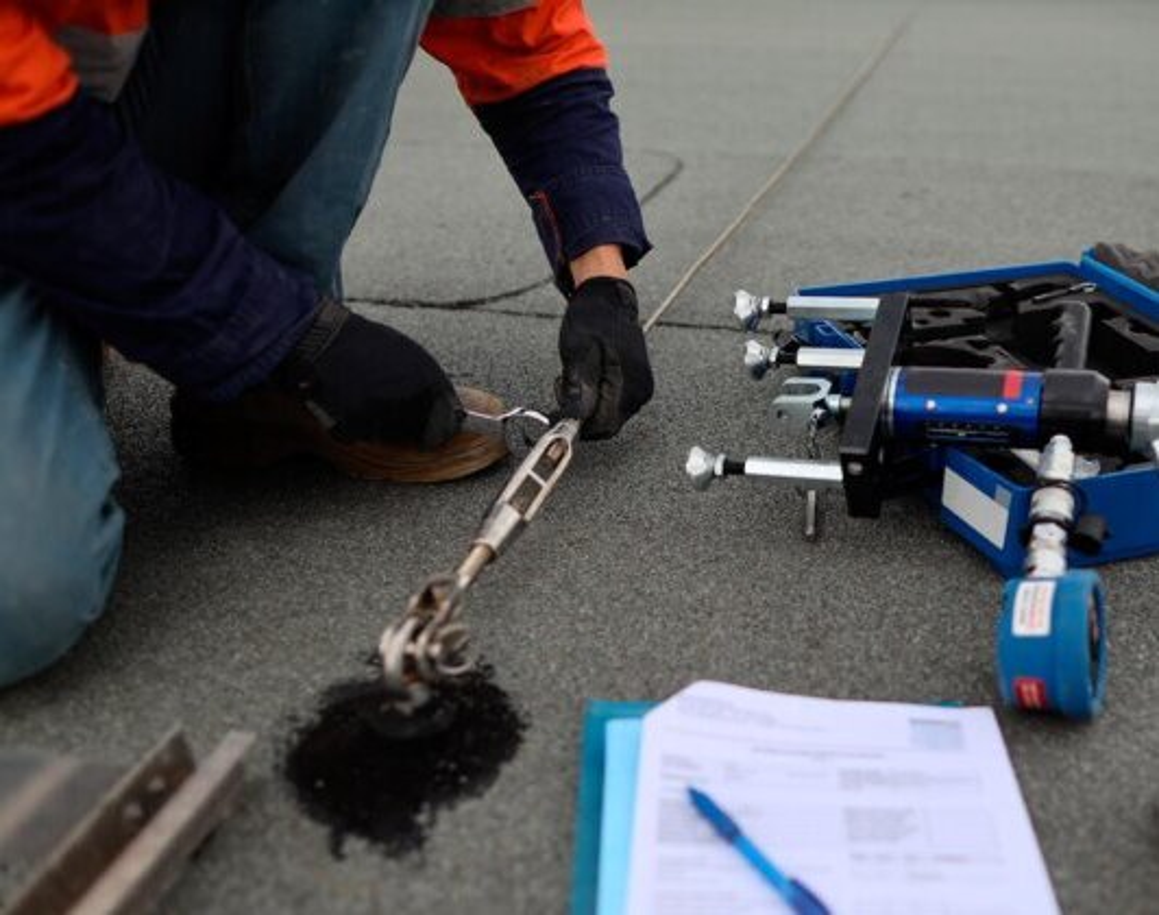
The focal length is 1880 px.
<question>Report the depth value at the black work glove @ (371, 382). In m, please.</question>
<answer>It's roughly 1.565 m from the lens.</answer>
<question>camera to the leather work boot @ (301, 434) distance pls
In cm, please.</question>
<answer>I'd say 170.9 cm.</answer>
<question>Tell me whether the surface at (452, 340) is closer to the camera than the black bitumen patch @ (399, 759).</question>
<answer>no</answer>
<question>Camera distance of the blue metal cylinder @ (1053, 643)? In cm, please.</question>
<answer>Approximately 130.0 cm.</answer>
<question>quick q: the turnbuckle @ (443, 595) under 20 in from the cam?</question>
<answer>no</answer>
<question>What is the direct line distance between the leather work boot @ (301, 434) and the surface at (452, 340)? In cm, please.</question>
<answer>42.8 cm</answer>
